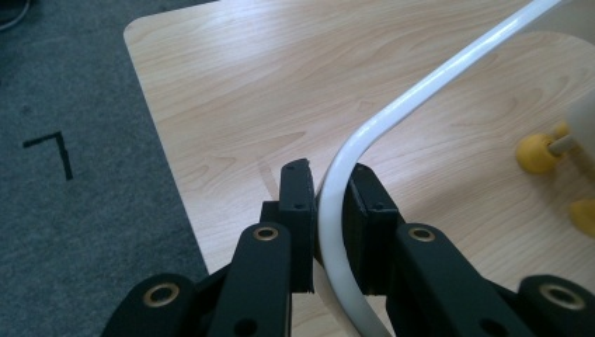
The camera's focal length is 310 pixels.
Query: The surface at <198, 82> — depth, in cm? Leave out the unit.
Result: 30.4
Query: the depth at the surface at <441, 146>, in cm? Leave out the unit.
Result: 31.0
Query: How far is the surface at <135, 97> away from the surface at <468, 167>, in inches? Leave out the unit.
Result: 38.5
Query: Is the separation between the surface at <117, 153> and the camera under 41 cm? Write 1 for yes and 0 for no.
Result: 0
